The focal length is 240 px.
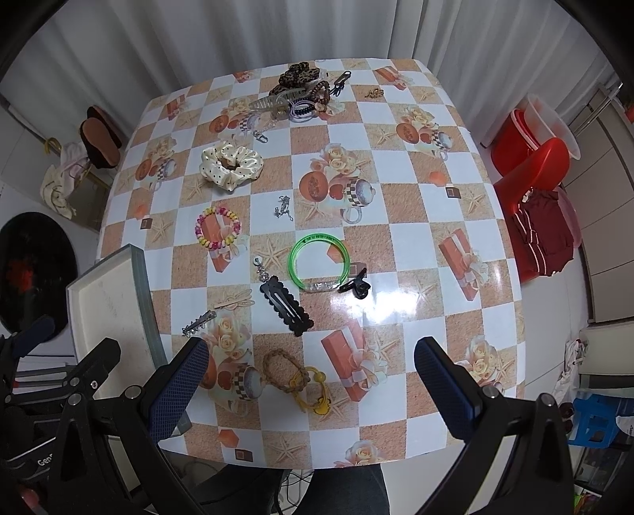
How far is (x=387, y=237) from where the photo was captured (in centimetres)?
31.8

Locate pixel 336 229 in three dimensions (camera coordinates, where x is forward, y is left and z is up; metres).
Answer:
(0.325, -0.035, 0.055)

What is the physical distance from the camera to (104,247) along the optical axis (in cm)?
34.3

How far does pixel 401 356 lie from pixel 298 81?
485mm

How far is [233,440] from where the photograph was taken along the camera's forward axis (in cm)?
26.6

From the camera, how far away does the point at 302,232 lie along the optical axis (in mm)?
327

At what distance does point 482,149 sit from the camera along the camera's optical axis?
98.8cm

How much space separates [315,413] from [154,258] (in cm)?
33.1

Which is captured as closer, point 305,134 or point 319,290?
point 319,290

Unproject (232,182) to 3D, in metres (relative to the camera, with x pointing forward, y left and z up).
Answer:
(0.330, 0.115, 0.130)

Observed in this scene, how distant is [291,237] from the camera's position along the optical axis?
32.6 cm

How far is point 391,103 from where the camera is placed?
14.86 inches

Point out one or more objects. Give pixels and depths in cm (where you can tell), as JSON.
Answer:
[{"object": "green bangle", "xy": [319, 262]}, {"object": "black scalloped clip", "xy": [287, 307], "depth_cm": 30.3}, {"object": "coloured coil bracelet", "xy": [218, 232]}, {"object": "cream scrunchie", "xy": [231, 164], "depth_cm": 33.7}, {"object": "yellow tie", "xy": [295, 376]}, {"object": "small chain", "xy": [283, 210]}]

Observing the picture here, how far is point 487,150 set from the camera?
0.985 m

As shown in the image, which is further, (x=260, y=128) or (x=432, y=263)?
(x=260, y=128)

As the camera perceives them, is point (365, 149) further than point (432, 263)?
Yes

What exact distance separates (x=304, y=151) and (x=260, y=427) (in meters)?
0.414

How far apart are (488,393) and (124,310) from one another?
1.456 ft
